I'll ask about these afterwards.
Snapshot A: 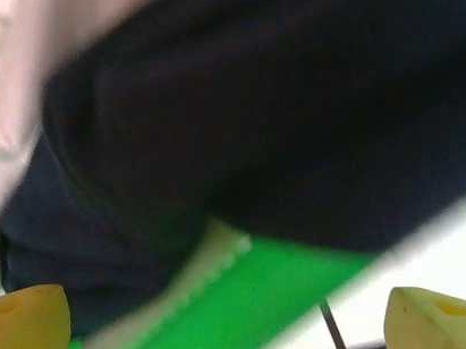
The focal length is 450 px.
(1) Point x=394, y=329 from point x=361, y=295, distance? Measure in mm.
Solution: Roughly 83 millimetres.
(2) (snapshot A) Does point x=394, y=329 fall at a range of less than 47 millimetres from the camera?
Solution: No
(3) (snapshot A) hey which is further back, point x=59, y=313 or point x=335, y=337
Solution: Probably point x=335, y=337.
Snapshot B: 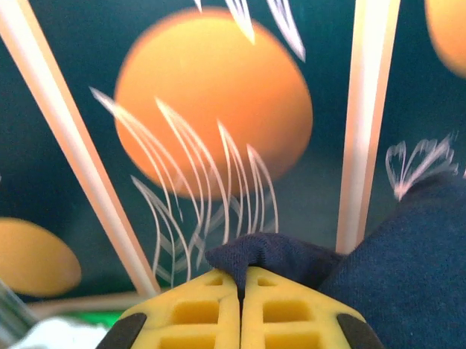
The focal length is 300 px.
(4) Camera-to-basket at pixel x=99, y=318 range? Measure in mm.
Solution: Maybe 511 millimetres.
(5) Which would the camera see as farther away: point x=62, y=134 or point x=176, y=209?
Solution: Point x=176, y=209 is further away.
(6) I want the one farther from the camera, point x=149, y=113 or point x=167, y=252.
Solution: Point x=167, y=252 is further away.
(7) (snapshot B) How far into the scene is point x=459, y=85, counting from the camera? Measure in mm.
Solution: 330 millimetres.
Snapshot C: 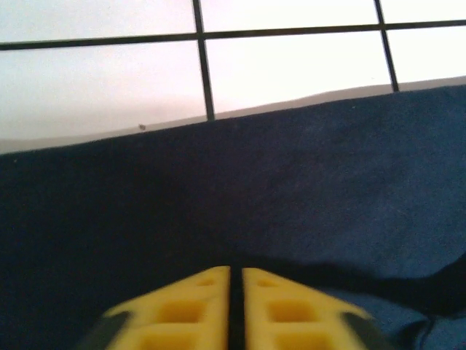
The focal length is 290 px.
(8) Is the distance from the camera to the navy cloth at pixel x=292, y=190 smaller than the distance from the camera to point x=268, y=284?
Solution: No
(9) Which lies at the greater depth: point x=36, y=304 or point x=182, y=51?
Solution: Point x=182, y=51 sits farther back.
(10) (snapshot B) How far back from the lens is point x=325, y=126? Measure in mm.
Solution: About 353 millimetres from the camera.
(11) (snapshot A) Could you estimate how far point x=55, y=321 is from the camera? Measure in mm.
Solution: Looks like 89 millimetres.
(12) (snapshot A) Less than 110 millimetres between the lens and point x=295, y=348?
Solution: No
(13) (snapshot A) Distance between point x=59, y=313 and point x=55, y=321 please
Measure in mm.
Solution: Roughly 2 millimetres.
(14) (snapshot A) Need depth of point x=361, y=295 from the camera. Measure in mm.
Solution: Maybe 174 millimetres.
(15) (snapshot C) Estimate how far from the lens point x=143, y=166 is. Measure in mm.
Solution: It's roughly 120 millimetres from the lens.
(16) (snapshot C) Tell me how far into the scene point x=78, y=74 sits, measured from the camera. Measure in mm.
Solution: Somewhere near 134 millimetres.
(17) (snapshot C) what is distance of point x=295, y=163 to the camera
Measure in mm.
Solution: The depth is 128 millimetres.
